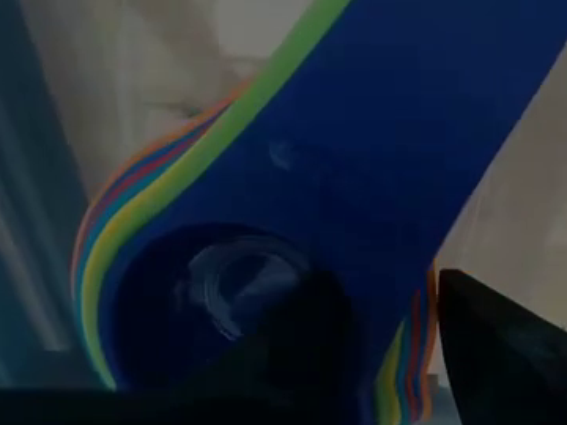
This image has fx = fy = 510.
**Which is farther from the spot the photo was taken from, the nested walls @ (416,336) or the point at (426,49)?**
The nested walls @ (416,336)

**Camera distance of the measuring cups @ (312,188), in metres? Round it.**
Roughly 0.09 m

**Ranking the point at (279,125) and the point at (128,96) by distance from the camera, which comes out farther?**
The point at (128,96)

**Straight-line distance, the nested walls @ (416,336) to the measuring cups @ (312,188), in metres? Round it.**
Roughly 0.04 m

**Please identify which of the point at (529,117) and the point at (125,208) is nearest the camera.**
The point at (125,208)

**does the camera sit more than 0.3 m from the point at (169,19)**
No

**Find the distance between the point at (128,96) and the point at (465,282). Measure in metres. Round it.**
Roughly 0.13 m

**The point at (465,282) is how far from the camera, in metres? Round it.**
Roughly 0.09 m

